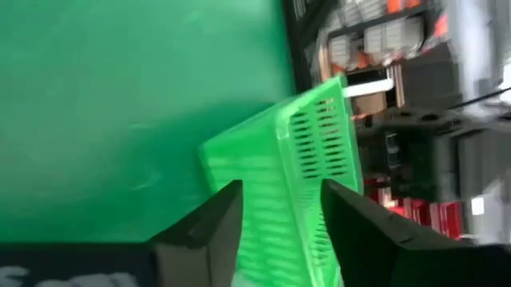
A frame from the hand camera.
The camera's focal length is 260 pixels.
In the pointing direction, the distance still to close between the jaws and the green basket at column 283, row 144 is 1.0 centimeters.
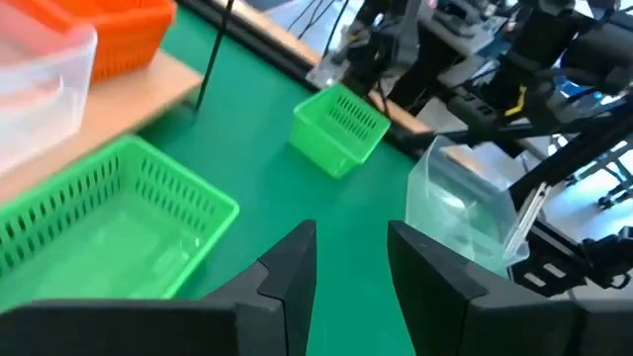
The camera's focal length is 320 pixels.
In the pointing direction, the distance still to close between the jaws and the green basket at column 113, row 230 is 13.6 centimeters.
